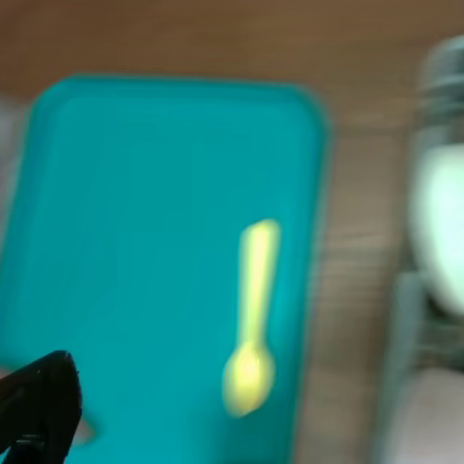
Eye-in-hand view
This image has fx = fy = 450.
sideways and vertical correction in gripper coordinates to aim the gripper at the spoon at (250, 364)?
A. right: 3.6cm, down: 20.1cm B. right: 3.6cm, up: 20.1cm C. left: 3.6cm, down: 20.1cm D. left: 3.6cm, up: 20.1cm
C.

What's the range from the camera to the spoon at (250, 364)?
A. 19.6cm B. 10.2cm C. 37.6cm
C.

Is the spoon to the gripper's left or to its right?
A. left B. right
A.

